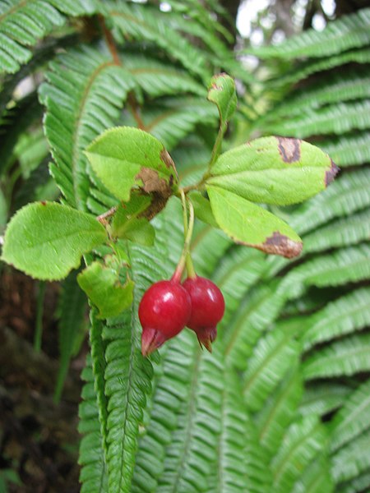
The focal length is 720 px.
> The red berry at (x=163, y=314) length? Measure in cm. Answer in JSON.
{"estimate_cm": 1.5}
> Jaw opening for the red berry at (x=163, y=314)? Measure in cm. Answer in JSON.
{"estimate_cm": 1.0}
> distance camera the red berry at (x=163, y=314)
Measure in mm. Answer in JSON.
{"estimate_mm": 136}
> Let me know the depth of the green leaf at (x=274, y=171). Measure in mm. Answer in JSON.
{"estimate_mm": 151}
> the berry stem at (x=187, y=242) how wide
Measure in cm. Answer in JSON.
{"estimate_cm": 0.1}
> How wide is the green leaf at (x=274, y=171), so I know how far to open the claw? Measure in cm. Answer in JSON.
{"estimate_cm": 1.4}
